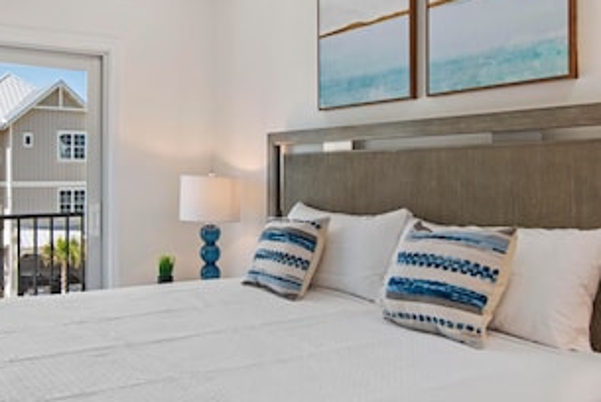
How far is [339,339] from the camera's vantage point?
6.41 feet

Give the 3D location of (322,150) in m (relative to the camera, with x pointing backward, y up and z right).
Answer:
(-3.24, 0.26, 0.10)

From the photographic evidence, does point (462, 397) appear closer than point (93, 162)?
Yes

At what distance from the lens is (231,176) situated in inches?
154

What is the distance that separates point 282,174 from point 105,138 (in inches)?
44.8

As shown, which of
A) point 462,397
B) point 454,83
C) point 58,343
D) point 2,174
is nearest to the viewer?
point 462,397

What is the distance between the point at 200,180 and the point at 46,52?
3.91ft

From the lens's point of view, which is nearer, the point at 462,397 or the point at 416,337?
the point at 462,397

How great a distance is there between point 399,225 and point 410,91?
62 cm

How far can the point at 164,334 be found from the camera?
1.99 m

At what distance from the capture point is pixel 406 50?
280 cm

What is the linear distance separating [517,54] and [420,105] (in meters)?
0.50

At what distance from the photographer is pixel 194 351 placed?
1793 millimetres

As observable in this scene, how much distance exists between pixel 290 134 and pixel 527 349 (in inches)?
69.4

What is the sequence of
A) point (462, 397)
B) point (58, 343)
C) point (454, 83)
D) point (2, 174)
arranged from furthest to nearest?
point (2, 174), point (454, 83), point (58, 343), point (462, 397)

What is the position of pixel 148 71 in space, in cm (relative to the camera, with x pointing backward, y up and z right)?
(-379, 81, -96)

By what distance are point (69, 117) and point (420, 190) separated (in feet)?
7.00

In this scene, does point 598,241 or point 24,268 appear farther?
point 24,268

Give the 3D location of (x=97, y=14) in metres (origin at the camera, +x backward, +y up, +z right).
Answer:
(-3.55, 1.11, -1.21)

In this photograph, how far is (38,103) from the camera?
11.4 ft

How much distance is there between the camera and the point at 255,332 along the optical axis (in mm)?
2037

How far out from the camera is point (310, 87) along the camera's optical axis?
3.35 meters

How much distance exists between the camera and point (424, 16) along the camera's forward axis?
2.74 meters
